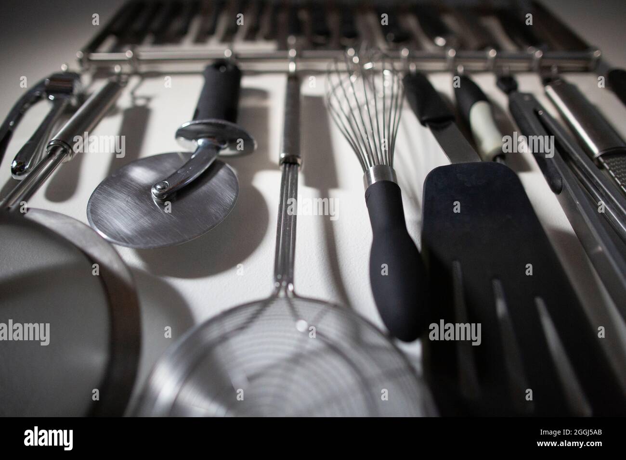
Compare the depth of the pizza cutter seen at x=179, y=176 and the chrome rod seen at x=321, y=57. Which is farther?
The chrome rod.
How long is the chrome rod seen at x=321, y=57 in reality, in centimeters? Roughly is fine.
54 cm.
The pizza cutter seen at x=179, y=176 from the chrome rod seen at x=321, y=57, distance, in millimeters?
247 mm.
